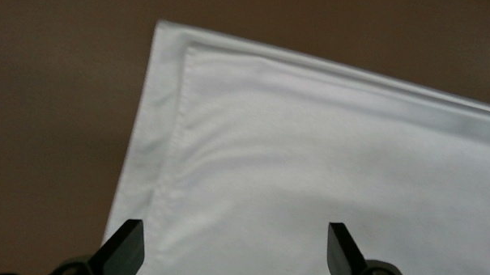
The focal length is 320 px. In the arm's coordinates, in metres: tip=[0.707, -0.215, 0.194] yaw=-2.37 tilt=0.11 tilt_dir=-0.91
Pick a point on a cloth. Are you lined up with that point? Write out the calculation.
Cloth: pixel (263, 143)
Going straight down, the gripper lands at: (245, 176)
Error right in the picture ≈ 0.021 m
Error up in the picture ≈ 0.037 m
Picture right, in the arm's axes = (cos(yaw), sin(yaw)) = (cos(-2.37), sin(-2.37)) = (-0.717, -0.697)
Picture up, in the arm's axes = (-sin(yaw), cos(yaw)) = (0.697, -0.717)
Move = error right × picture right + error up × picture up = 0.021 × (-0.717, -0.697) + 0.037 × (0.697, -0.717) = (0.011, -0.041) m
New position = tip + move = (0.707, -0.215) + (0.011, -0.041) = (0.718, -0.256) m
Distance to move = √(0.011² + (-0.041)²) = 0.042 m
Lined up (within 0.02 m)? 0.042 ≥ 0.02, so no
